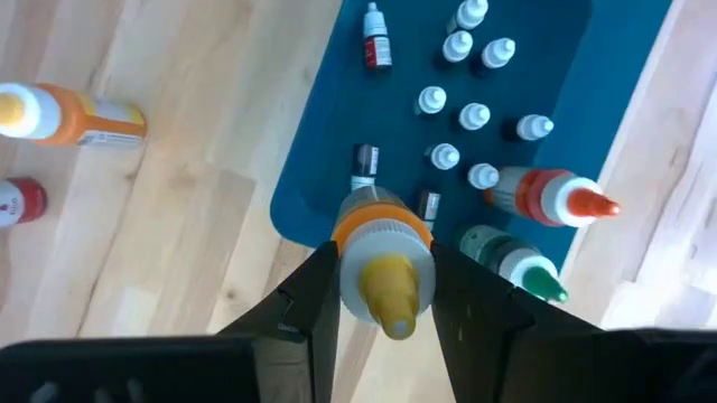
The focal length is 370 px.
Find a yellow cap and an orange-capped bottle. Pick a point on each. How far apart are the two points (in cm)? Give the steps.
Yellow cap: pixel (389, 278), depth ≈ 9.2 cm
Orange-capped bottle: pixel (53, 116), depth ≈ 18.8 cm
Difference in the image plane ≈ 17.8 cm
Depth difference = 18.8 - 9.2 = 9.6 cm
Straight-line distance = sqrt(difference in the image plane^2 + depth difference^2) = sqrt(17.8^2 + 9.6^2) = 20.2 cm
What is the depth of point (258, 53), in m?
0.272
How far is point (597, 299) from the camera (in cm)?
30.4
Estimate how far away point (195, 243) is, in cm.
28.4
